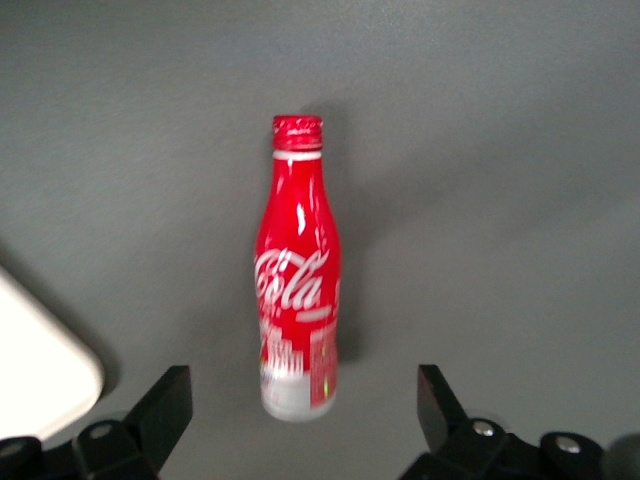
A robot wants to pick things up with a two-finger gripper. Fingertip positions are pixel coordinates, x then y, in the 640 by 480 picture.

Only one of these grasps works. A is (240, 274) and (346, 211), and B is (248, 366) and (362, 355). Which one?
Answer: A

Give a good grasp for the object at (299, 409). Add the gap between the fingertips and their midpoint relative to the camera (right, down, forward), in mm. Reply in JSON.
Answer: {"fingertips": [[239, 269], [356, 269]], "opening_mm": 71, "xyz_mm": [-16, 18, 234]}

